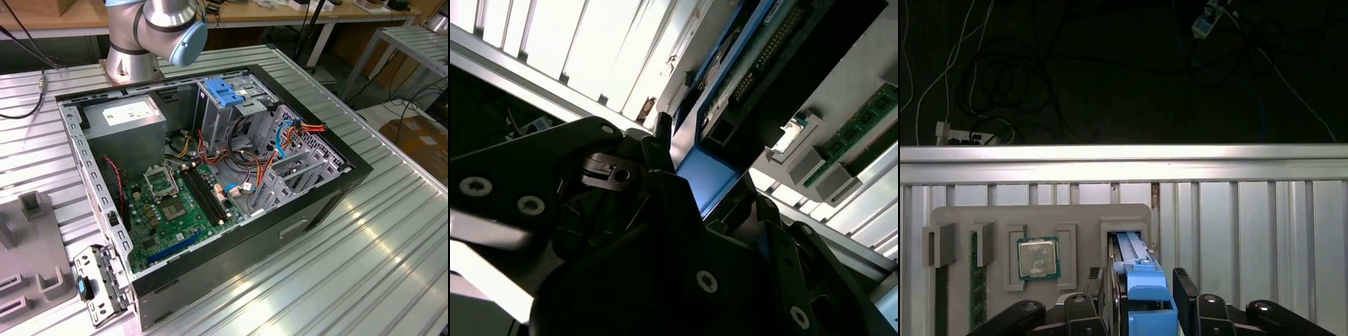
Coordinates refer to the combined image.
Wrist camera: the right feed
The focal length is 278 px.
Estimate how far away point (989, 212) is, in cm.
25.7
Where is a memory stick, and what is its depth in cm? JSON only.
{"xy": [979, 281], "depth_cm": 24.1}
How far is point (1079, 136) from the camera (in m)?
1.104
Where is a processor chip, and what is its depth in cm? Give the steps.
Pixel: (1038, 258)
Endpoints: (1017, 259), (1058, 257)
Span in the image = √((1058 − 1017)² + (259 − 257)²) = 41 px
Physical span ≈ 3.6 cm
Distance from the camera = focal length × physical span ÷ span in the image = 278 × 3.6 ÷ 41 = 24.4 cm
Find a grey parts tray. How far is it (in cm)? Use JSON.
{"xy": [1083, 218], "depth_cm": 26.1}
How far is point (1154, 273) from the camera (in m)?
0.122
